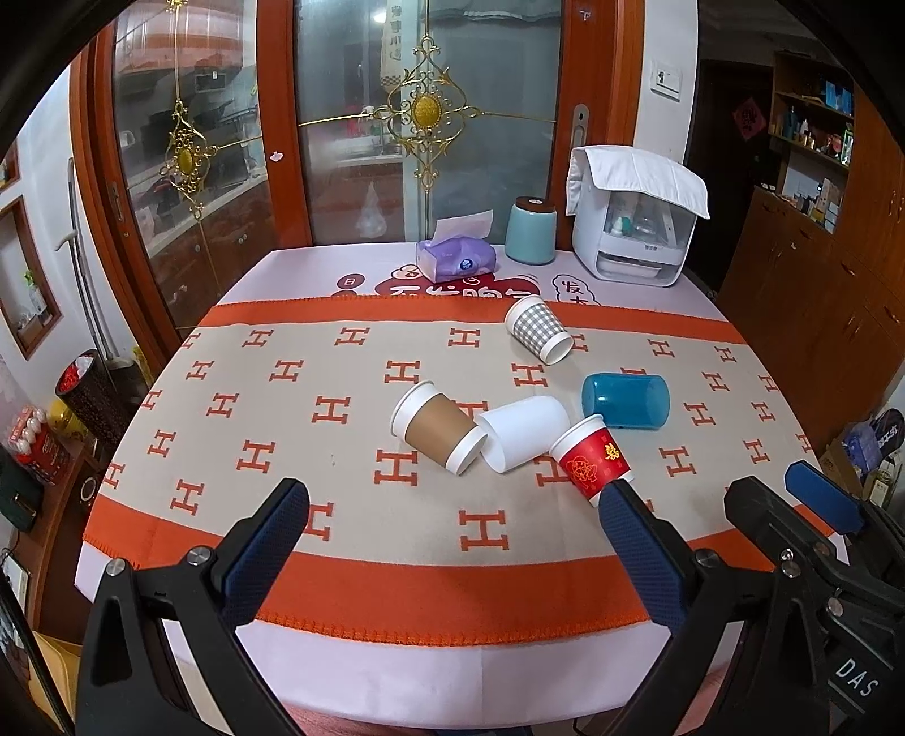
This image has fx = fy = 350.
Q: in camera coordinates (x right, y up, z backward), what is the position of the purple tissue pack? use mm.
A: (11, 236, -627)
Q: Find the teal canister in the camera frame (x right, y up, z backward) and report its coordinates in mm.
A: (167, 319, -663)
